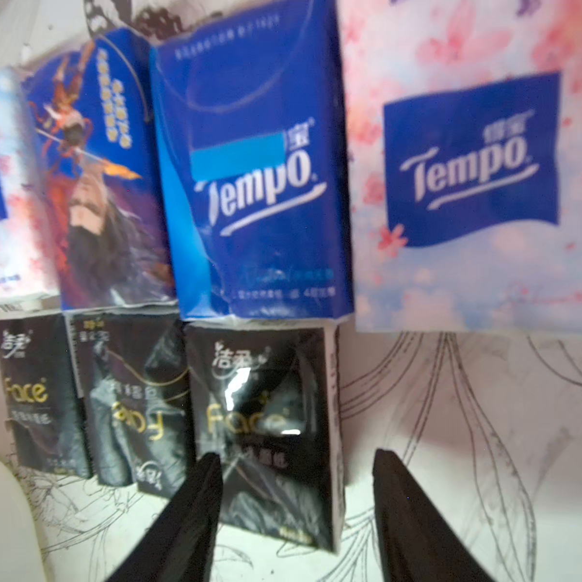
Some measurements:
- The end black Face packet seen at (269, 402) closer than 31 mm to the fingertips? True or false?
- true
